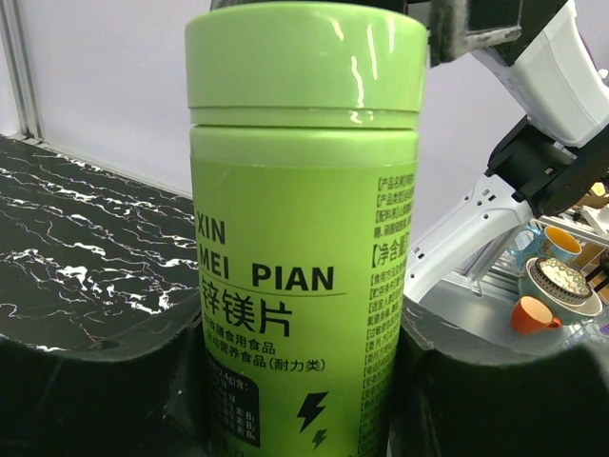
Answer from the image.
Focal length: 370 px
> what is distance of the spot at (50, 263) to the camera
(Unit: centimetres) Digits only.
55.0
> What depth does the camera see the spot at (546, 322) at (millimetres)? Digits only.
675
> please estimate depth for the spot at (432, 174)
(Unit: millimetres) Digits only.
717
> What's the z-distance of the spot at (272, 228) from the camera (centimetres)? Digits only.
6.7
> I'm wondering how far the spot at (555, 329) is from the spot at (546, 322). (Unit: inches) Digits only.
4.0
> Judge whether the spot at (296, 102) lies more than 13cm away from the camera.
nope
